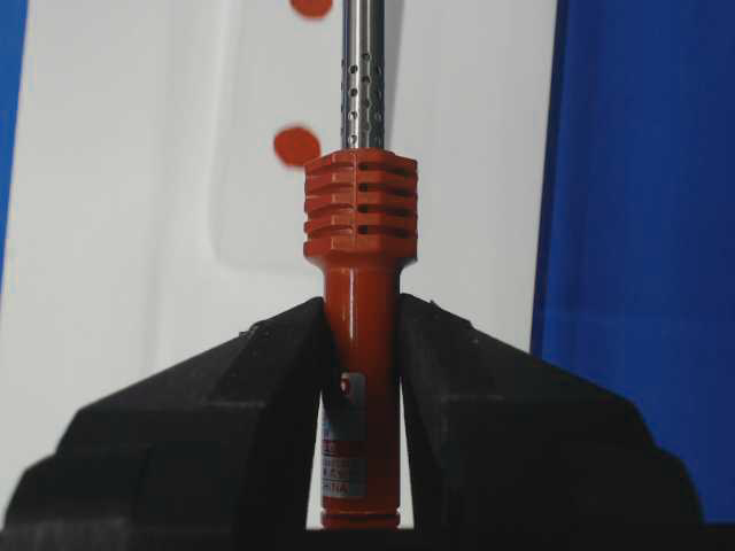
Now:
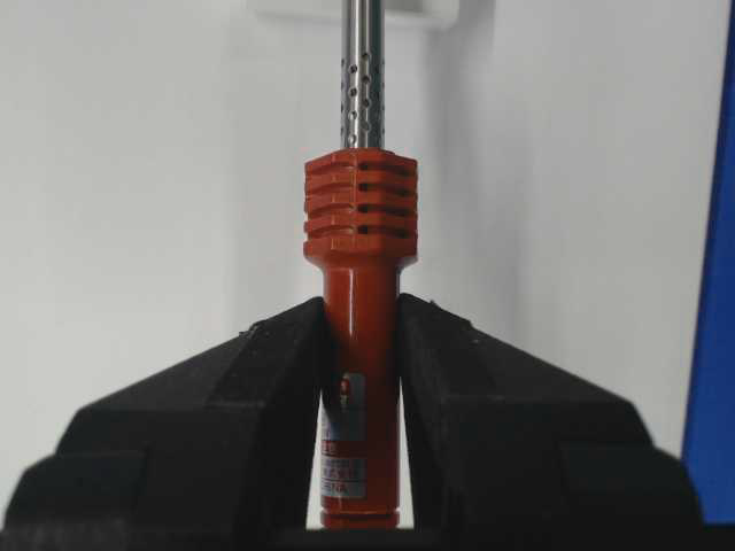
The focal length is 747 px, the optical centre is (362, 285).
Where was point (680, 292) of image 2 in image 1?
hidden
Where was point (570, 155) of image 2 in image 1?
hidden
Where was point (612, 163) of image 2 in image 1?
hidden
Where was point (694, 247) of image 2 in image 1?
hidden
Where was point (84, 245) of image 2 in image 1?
hidden
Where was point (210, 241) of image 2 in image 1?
hidden
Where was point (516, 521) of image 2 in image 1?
on the gripper
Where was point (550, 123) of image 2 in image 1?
hidden
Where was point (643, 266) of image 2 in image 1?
hidden
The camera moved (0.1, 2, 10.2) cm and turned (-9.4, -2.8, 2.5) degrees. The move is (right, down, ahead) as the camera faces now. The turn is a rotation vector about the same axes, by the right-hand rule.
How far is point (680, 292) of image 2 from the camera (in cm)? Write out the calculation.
Same point in image 1: hidden, so can't triangulate
Depth: about 22.7 cm
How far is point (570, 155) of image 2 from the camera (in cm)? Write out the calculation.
Same point in image 1: hidden, so can't triangulate
Depth: about 21.9 cm
